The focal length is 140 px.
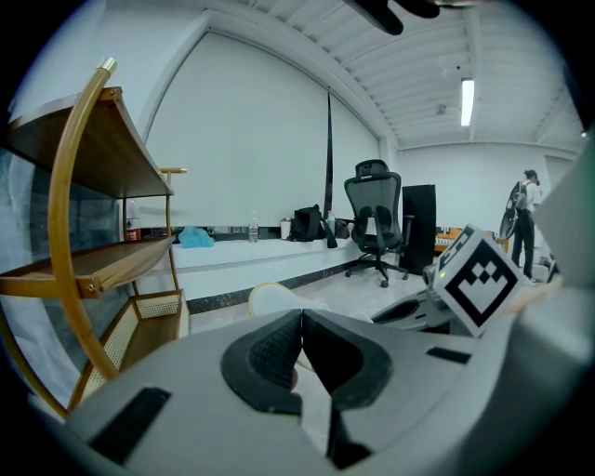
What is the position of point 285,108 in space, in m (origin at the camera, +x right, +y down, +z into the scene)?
(-0.128, -1.316, 1.115)

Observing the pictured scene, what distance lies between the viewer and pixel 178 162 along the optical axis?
2.171 ft

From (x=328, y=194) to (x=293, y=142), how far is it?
69.9cm

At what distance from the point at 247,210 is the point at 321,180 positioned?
926mm

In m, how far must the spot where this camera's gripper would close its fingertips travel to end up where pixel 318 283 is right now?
1.22

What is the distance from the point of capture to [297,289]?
1.11m

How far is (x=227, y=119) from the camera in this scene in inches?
31.98

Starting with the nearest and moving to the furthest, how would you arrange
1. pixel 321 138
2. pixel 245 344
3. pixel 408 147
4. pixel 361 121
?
pixel 245 344, pixel 321 138, pixel 361 121, pixel 408 147

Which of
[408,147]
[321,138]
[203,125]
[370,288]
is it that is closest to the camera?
[203,125]

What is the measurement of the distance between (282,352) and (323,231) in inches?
49.70

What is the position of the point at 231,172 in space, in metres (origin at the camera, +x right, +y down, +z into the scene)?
(-0.483, -0.475, 0.906)

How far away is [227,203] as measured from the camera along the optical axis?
0.91 m

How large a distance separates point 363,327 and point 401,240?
137.4 cm

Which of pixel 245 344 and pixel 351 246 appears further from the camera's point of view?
pixel 351 246

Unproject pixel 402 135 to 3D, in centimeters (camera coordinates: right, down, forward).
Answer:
(262.5, -260.8, 258.5)

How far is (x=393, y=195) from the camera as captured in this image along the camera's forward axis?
3.312 feet

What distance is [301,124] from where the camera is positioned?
1259 millimetres

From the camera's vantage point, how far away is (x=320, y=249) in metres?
1.26

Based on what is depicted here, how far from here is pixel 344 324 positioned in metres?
0.08

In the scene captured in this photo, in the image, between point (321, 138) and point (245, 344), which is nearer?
point (245, 344)

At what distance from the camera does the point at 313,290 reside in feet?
3.61

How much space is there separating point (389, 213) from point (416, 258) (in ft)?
2.63

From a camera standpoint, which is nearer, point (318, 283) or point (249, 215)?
point (249, 215)

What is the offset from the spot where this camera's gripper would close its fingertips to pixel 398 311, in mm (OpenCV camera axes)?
(132, 51, 49)

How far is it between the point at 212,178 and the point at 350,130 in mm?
2206

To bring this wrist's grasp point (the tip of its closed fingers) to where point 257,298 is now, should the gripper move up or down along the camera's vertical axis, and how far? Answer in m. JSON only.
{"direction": "down", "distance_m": 0.060}

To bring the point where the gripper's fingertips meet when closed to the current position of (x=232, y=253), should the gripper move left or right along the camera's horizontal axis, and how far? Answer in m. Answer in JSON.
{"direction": "left", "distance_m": 0.404}
